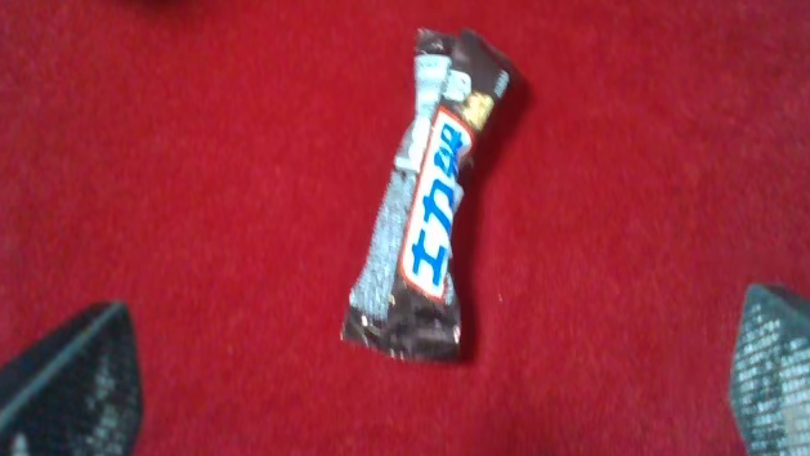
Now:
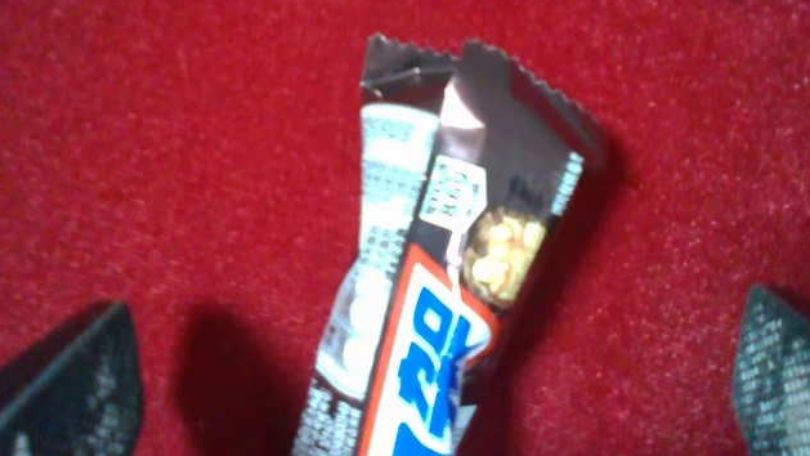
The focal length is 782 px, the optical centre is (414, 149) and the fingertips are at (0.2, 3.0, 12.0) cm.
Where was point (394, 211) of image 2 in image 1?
[432, 95]
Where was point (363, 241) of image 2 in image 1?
[419, 107]
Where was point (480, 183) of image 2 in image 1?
[468, 81]
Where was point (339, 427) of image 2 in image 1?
[406, 185]
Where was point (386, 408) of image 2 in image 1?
[427, 173]
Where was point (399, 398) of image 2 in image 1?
[434, 168]
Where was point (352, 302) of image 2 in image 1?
[413, 131]
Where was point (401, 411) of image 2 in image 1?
[435, 173]
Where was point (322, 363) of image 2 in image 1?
[398, 162]
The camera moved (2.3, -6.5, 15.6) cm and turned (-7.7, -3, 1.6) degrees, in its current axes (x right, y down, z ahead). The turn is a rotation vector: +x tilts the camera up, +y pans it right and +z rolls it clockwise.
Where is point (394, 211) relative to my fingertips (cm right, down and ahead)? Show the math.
In image 1: (432, 95)
Lens distortion: small
With the camera's turn undone = (432, 95) rotated by (7.7, 3, -1.6) degrees = (471, -14)
Parallax in y = -14 - 211 = -225 px
Pixels from centre = -14 - 149 = -163 px
Depth = (focal length * move down - pixels from centre * move ahead) / parallax = (782 * (-6.5) - (-163) * 15.6) / (-225) = (-5083 - (-2542.8)) / (-225) = -2540.2 / (-225) = 11.3 cm
Right of the camera = (x - centre x) * depth / focal length = (394 - 414) * 11.3 / 782 = -0.3 cm
Down from the camera = (y - centre y) * depth / focal length = (211 - 149) * 11.3 / 782 = 0.9 cm
From the fingertips = (right, down, depth) - fingertips = (-0.3, 0.9, 11.3) - (0.2, 3.0, 12.0) = (-0.5, -2.1, -0.7) cm
Between the fingers? no
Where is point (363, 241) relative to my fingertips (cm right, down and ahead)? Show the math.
In image 1: (419, 107)
Lens distortion: small
With the camera's turn undone = (419, 107) rotated by (7.7, 3, -1.6) degrees = (458, -1)
Parallax in y = -1 - 241 = -242 px
Pixels from centre = -1 - 149 = -150 px
Depth = (focal length * move down - pixels from centre * move ahead) / parallax = (782 * (-6.5) - (-150) * 15.6) / (-242) = (-5083 - (-2340)) / (-242) = -2743 / (-242) = 11.3 cm
Right of the camera = (x - centre x) * depth / focal length = (363 - 414) * 11.3 / 782 = -0.7 cm
Down from the camera = (y - centre y) * depth / focal length = (241 - 149) * 11.3 / 782 = 1.3 cm
From the fingertips = (right, down, depth) - fingertips = (-0.7, 1.3, 11.3) - (0.2, 3.0, 12.0) = (-0.9, -1.7, -0.7) cm
Between the fingers? maybe
